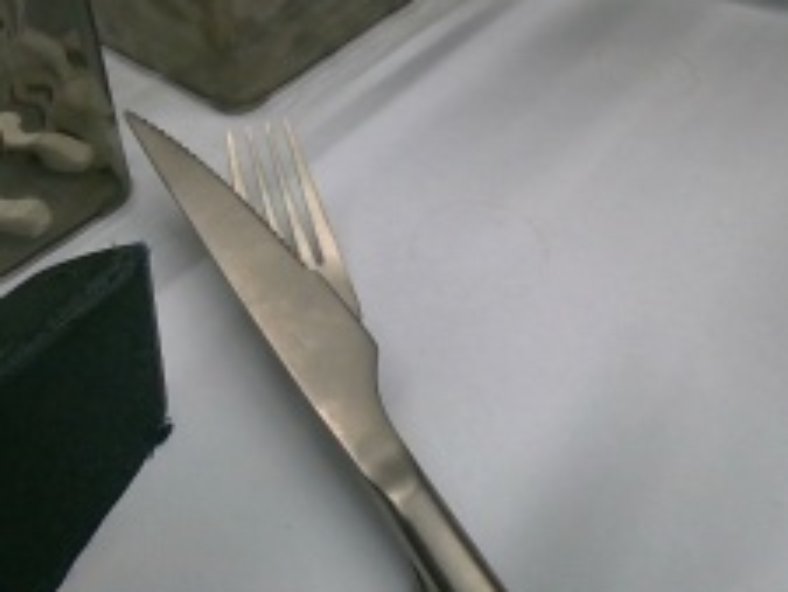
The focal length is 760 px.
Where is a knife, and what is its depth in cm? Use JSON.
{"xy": [320, 341], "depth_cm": 17.2}
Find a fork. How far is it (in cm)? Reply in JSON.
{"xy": [274, 183], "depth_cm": 22.6}
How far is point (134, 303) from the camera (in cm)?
7.7
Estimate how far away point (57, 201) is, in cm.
19.4
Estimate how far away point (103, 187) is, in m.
0.20
